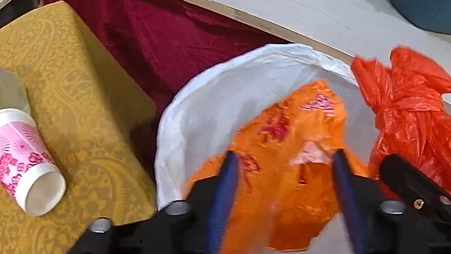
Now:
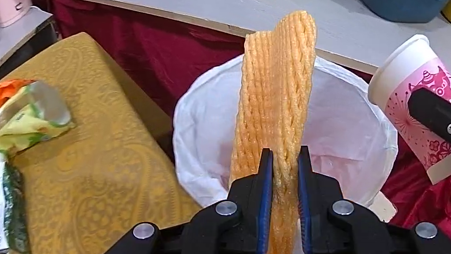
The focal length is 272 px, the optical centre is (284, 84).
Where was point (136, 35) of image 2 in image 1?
[124, 7]
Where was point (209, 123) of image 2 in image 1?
[200, 135]
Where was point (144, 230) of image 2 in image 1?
on the gripper
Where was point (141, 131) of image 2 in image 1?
[113, 141]
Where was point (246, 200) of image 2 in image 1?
on the gripper
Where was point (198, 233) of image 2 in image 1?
on the gripper
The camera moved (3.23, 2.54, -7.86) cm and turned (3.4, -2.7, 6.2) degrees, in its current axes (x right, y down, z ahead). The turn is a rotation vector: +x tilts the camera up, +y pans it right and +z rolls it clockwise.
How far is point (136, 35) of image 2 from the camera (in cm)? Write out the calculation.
In image 1: (124, 7)
Lens distortion: too large to triangulate
Estimated depth ≈ 65.5 cm
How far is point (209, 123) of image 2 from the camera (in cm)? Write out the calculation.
In image 1: (200, 135)
Lens distortion: small
Without the rotation = (200, 135) rotated by (-3.4, 2.7, -6.2) degrees = (220, 159)
Disparity in y = 159 - 123 = 36 px
Pixels from centre = 159 - 84 = 75 px
Depth = (focal length × move down - pixels from centre × move ahead) / disparity = (272 × 2.54 - 75 × (-7.86)) / 36 = (690.88 - (-589.5)) / 36 = 1280.38 / 36 = 35.6 cm
